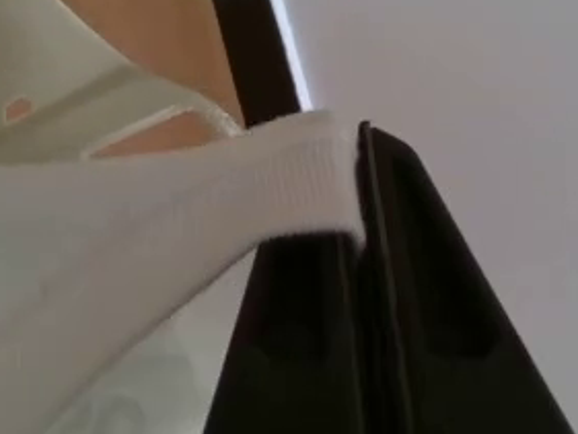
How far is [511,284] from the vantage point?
0.622 meters

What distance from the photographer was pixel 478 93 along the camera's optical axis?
62.8 centimetres

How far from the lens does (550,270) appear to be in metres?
0.597

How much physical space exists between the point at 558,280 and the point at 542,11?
239mm

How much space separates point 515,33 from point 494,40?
2.0 cm

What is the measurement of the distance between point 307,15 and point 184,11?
166 mm

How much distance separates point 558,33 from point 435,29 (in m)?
0.124

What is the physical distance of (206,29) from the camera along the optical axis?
0.844 m

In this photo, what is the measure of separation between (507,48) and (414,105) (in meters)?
0.111

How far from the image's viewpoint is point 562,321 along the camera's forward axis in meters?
0.594

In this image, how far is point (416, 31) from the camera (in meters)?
0.667

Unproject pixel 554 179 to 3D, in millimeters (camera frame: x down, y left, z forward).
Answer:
(-33, -235, 587)

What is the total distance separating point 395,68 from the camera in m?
0.688

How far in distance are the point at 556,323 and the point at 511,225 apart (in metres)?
0.096

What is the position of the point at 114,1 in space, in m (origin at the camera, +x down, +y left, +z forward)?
(-0.246, 0.198, 0.755)

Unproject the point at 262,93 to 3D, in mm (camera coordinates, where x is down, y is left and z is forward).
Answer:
(-152, 32, 820)

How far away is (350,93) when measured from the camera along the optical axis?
73.1 centimetres

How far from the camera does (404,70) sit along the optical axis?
0.682m
